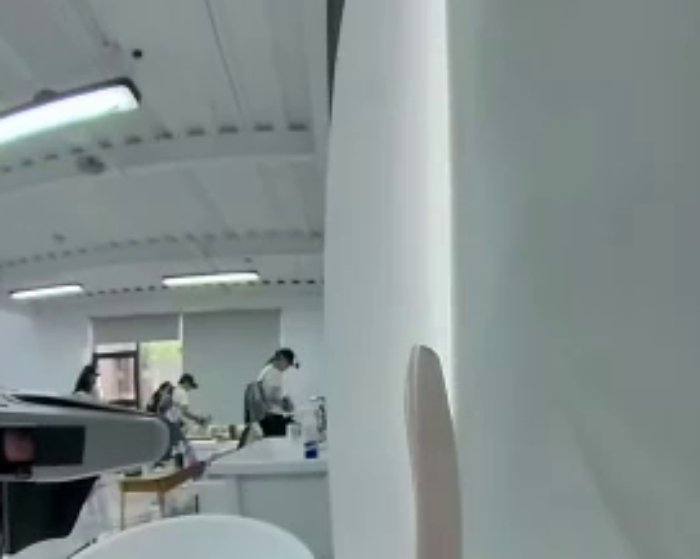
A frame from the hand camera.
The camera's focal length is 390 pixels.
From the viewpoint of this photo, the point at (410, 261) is 56.7cm away.
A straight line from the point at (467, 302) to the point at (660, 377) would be 31.2cm long.
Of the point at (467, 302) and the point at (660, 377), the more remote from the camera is the point at (467, 302).
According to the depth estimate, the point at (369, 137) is 63.4cm from the camera.
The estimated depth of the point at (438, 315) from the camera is 53.7cm.
